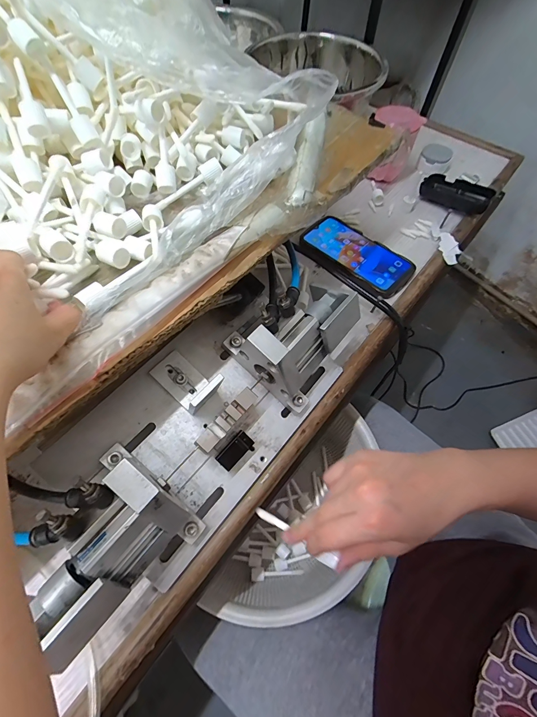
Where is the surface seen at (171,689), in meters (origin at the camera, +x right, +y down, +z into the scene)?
(-0.233, 0.797, 0.785)

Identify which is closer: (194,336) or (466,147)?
(194,336)

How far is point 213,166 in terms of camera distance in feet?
1.048

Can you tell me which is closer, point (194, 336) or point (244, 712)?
point (194, 336)

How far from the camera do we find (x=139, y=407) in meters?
0.316

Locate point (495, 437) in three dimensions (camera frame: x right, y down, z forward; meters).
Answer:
(0.758, 0.263, 1.087)

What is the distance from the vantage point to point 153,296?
25.4cm

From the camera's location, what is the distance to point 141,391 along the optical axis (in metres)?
0.321

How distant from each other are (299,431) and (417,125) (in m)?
0.545

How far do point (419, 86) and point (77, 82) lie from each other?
144.1cm

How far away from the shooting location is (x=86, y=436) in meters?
0.300

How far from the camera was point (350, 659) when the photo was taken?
1.233 ft

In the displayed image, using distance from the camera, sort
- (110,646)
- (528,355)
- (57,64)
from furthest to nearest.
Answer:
(528,355), (57,64), (110,646)

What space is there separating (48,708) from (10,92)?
0.419 metres

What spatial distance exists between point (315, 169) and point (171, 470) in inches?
13.17

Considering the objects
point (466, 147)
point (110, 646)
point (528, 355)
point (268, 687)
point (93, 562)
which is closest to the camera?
point (93, 562)

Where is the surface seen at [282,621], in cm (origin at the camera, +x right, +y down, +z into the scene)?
(1.8, 34.1, 42.1)

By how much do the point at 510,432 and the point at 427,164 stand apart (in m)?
0.943

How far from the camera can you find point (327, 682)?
0.362 metres

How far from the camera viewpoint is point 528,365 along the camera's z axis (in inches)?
49.26

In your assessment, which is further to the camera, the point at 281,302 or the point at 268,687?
the point at 268,687

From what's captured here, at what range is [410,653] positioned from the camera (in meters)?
0.332

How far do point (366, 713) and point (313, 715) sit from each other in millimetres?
57
